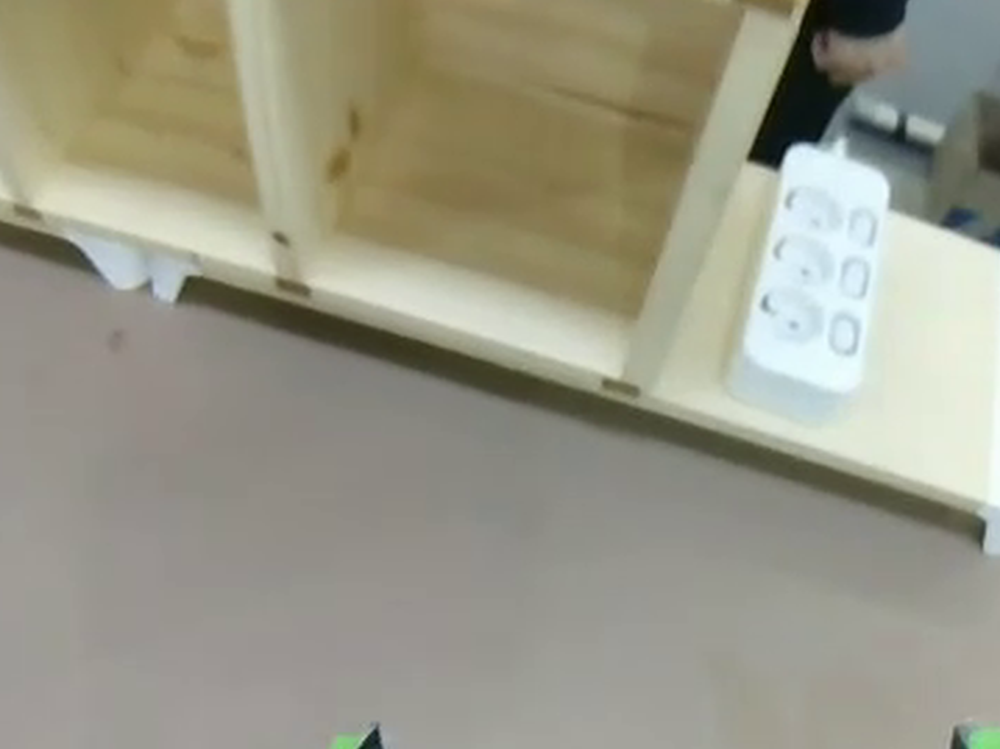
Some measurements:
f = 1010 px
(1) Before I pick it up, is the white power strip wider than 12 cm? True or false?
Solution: False
